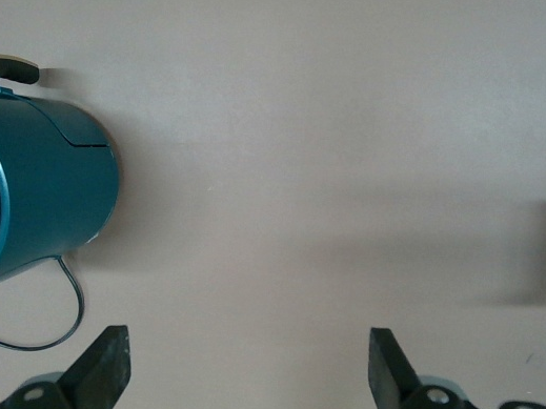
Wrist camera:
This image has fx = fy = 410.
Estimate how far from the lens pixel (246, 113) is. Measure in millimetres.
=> Approx. 601 millimetres
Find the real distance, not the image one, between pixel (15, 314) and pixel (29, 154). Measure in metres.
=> Approx. 0.365 metres
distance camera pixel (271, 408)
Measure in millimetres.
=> Approx. 663 millimetres
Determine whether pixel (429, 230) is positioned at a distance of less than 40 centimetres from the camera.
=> No
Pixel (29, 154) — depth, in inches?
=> Approx. 16.4 inches
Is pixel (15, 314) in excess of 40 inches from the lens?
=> No
